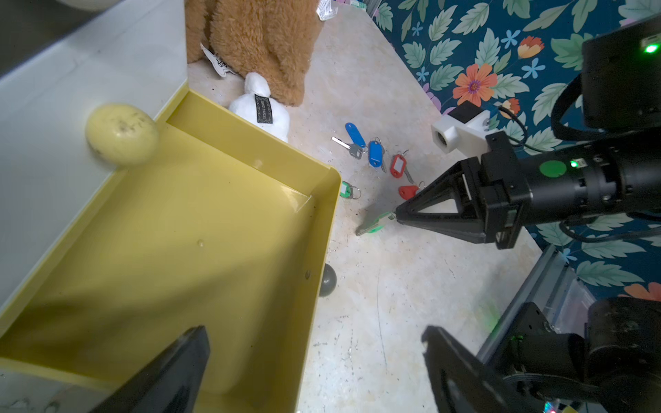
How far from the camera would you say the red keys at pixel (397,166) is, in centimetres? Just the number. 38.6
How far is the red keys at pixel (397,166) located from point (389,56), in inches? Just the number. 14.0
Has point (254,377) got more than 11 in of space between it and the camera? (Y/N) N
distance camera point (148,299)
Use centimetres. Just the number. 17.4
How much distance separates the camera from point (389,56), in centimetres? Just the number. 58.1
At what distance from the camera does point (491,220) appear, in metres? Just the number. 0.189
